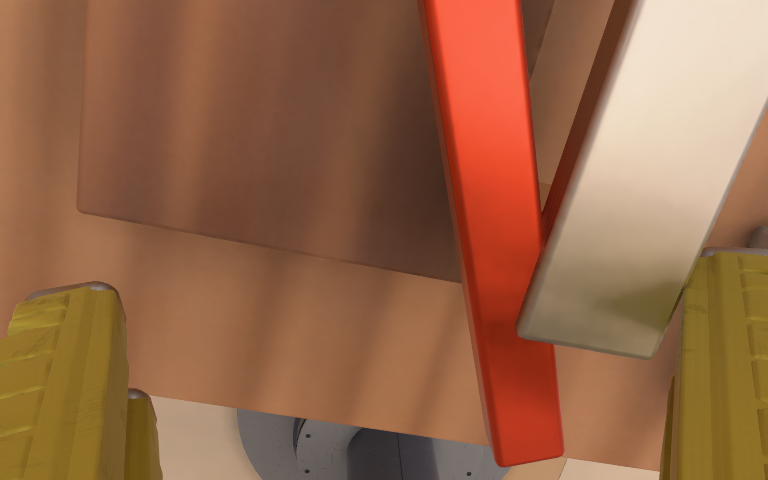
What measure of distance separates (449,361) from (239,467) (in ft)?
3.492

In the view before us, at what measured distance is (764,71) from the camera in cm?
10.4

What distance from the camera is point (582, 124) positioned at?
0.109 meters

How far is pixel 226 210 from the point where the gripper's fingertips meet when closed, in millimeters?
60

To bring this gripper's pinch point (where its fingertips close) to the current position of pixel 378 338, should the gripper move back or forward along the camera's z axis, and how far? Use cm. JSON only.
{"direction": "forward", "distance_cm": 9.6}

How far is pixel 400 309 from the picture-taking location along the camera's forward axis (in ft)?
0.775

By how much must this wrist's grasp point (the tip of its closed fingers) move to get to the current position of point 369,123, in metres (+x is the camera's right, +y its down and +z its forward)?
(-0.007, -0.055, 0.014)

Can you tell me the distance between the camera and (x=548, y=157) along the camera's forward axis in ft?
0.710

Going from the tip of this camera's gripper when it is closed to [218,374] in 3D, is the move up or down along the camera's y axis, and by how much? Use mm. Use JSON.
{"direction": "down", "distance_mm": 29}

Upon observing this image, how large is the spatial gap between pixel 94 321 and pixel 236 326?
11.3 centimetres

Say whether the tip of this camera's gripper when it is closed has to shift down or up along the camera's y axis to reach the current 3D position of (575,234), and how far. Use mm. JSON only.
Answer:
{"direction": "up", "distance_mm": 26}

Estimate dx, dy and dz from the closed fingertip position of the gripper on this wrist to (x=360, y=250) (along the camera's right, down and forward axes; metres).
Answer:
(-0.010, -0.022, 0.027)

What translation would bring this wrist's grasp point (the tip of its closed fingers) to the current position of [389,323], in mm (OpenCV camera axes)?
(-1, 8, 94)

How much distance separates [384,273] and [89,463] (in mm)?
151

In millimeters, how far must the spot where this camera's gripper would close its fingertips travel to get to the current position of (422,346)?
101

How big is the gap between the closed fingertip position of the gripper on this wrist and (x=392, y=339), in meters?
0.098

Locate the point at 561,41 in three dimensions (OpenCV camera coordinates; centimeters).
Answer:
(5.8, -6.5, 20.2)

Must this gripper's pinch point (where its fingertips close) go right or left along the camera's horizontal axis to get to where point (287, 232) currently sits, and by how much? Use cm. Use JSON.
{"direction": "left", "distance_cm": 3.0}

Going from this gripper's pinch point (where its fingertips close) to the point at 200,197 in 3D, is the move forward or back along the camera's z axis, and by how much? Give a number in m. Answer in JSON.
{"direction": "forward", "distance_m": 0.019}

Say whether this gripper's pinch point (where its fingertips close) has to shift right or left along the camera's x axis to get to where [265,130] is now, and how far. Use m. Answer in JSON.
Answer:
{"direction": "left", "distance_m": 0.034}
